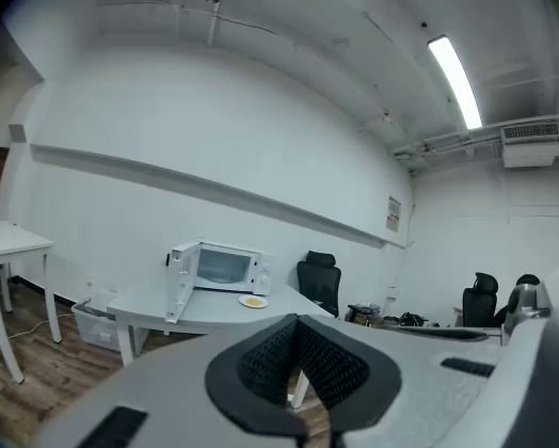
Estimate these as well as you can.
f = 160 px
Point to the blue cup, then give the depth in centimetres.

Not in frame

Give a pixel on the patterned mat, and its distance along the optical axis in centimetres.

Patterned mat not found

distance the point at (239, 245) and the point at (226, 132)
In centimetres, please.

105cm

